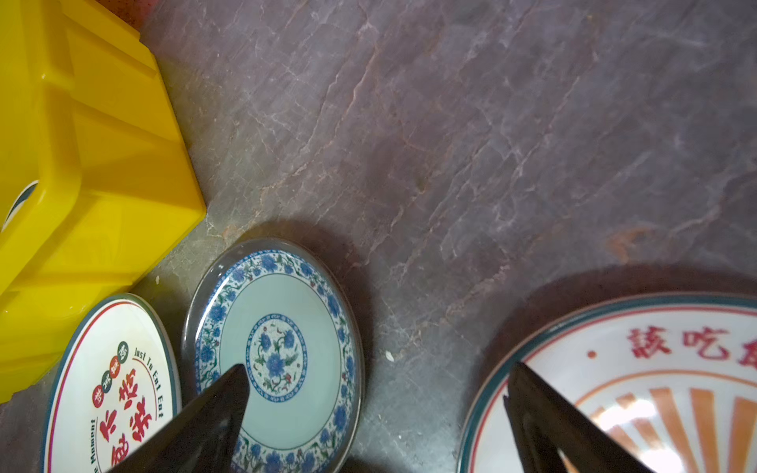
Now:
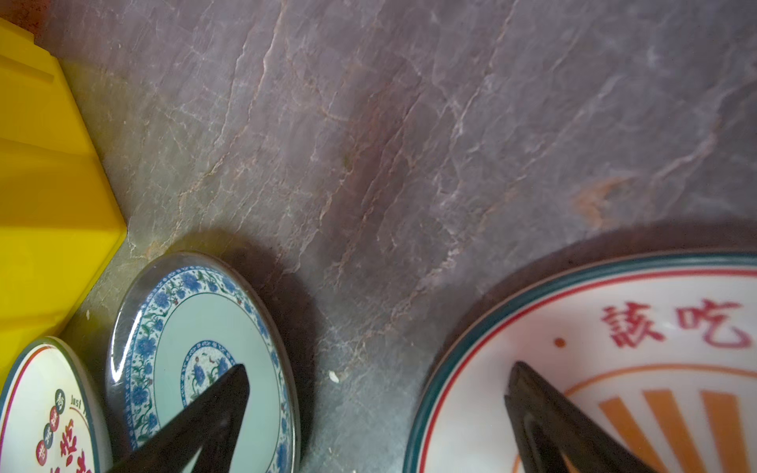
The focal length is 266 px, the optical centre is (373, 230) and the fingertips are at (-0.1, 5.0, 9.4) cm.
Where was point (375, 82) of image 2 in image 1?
[451, 124]
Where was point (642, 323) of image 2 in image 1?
[657, 341]
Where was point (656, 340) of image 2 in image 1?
[664, 353]
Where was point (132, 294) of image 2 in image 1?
[216, 266]
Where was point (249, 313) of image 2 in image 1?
[321, 295]
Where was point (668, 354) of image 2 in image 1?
[671, 363]
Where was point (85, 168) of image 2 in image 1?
[176, 153]
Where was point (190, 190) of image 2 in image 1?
[272, 186]
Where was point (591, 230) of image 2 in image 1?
[619, 264]
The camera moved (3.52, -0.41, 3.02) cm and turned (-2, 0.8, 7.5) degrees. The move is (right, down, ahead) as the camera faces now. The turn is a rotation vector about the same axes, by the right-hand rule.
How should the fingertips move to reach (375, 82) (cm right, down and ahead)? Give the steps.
In image 1: (451, 124)
Lens distortion: small
Corrected for the turn = (451, 124) rotated by (2, -0.8, -7.5) degrees = (433, 104)
Parallax in x = 433 - 375 = 58 px
Pixels from centre = 433 - 373 = 60 px
Depth = (focal length * move right - pixels from centre * move ahead) / parallax = (266 * 3.52 - 60 * 3.02) / 58 = (936.32 - 181.2) / 58 = 755.12 / 58 = 13.0 cm
Right of the camera: about 0.1 cm
Down from the camera: about -6.8 cm
Offset = (right, down, depth) - fingertips = (0.1, -6.8, 13.0) - (-0.1, 5.0, 9.4) = (0.2, -11.8, 3.6) cm
Is that point where the fingertips would close? no
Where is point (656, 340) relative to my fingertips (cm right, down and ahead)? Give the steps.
In image 1: (664, 353)
Lens distortion: small, but non-square pixels can throw off triangulation
Depth: about 7.9 cm
Right of the camera: about 8.4 cm
Down from the camera: about 3.1 cm
Offset = (right, down, depth) - fingertips = (8.4, 3.1, 7.9) - (-0.1, 5.0, 9.4) = (8.5, -1.9, -1.5) cm
Is that point where the fingertips would close? no
